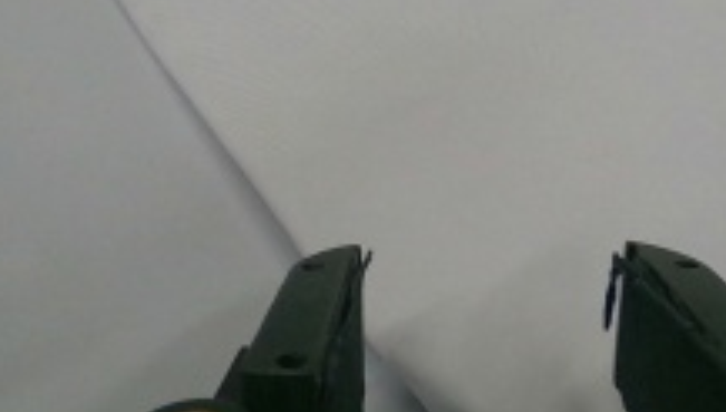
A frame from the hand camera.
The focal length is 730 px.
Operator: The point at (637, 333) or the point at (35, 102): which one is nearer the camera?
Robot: The point at (637, 333)
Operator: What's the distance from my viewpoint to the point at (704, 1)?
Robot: 0.167 m
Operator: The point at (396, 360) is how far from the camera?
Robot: 0.127 m
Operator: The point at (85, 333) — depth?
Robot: 0.137 m
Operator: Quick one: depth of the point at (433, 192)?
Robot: 0.145 m
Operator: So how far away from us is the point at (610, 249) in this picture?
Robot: 0.134 m
